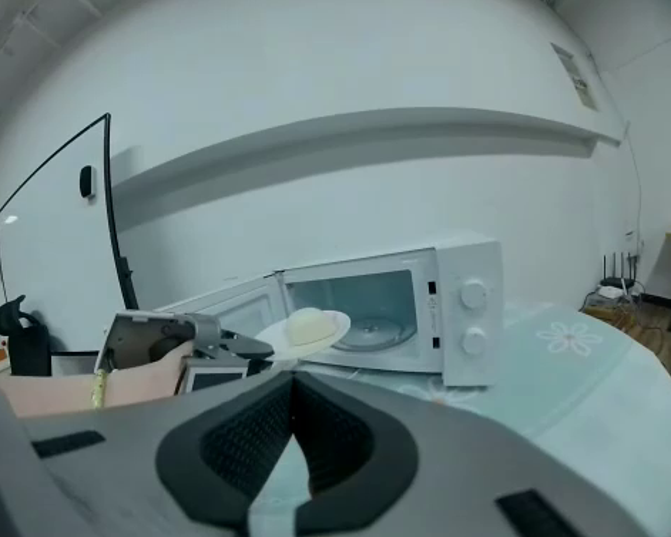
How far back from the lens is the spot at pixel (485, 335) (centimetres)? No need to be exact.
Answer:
Approx. 31 cm
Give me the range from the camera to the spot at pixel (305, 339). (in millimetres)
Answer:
Approx. 323 mm
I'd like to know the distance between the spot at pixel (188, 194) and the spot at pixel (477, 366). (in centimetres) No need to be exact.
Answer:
Approx. 108 cm
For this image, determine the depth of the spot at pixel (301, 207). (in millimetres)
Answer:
Approx. 832 mm
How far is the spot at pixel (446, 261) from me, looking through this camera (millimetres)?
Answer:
Approx. 319 mm
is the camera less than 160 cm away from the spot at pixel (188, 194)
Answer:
Yes
